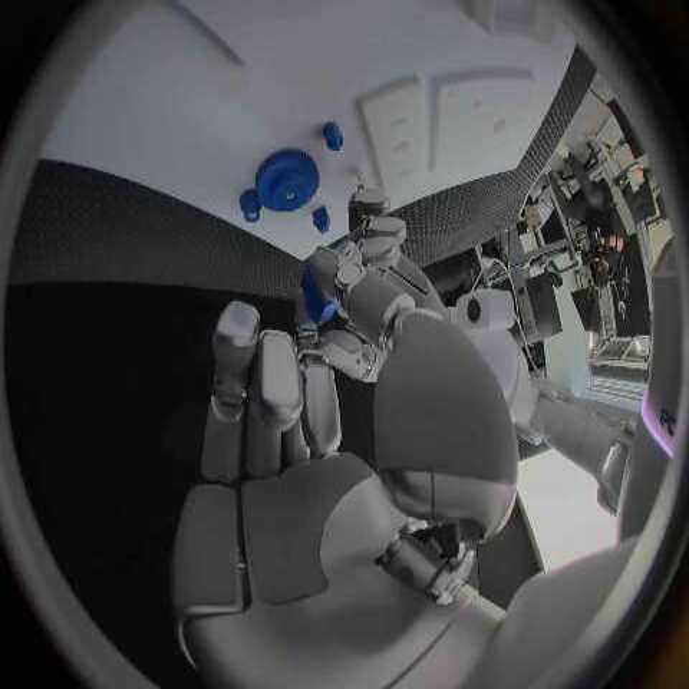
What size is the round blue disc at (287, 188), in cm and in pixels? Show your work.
True size ≈ 4.7 cm
Endpoints: (287, 150), (287, 211)
Size in pixels = 211 − 150 = 61 px
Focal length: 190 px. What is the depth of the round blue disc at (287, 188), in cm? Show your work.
Distance = focal length × true size / size in pixels = 190 × 4.7 / 61 = 14.6 cm
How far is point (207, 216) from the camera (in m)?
0.159
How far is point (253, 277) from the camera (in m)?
0.326
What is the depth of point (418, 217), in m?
0.291
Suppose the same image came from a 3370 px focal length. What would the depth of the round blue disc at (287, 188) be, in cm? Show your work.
Distance = focal length × true size / size in pixels = 3370 × 4.7 / 61 = 259.7 cm
